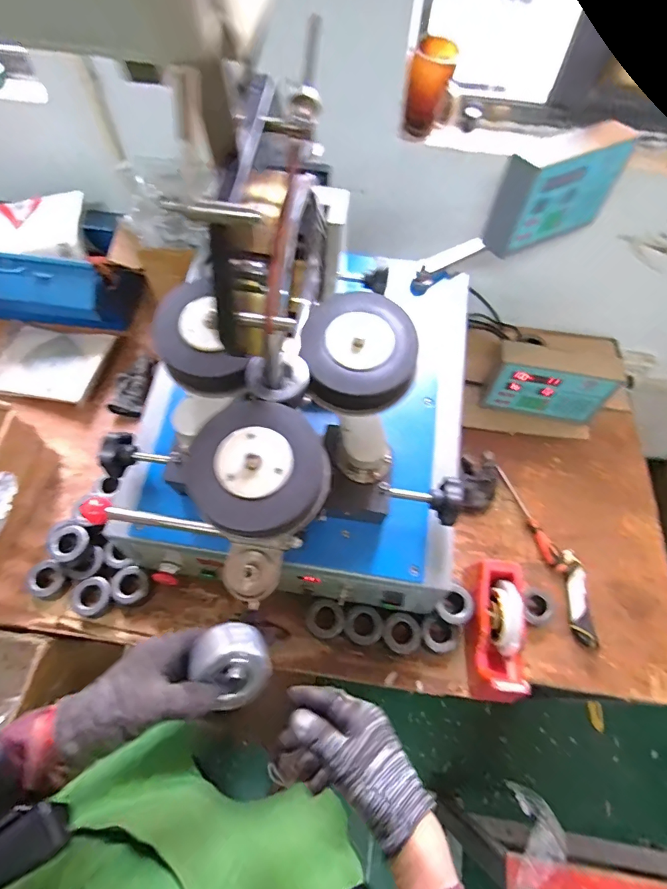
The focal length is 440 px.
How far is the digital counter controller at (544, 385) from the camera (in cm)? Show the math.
Edge pixels: (494, 367), (621, 386)
True size ≈ 26.1 cm
Size in the image = √((621 - 494)² + (386 - 367)²) = 128 px
Depth = focal length × true size / size in the image = 440 × 26.1 / 128 = 89.7 cm
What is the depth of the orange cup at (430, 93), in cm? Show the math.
Edge pixels: (444, 37), (408, 135)
True size ≈ 17.8 cm
Size in the image = √((444 - 408)² + (135 - 37)²) = 104 px
Depth = focal length × true size / size in the image = 440 × 17.8 / 104 = 75.3 cm
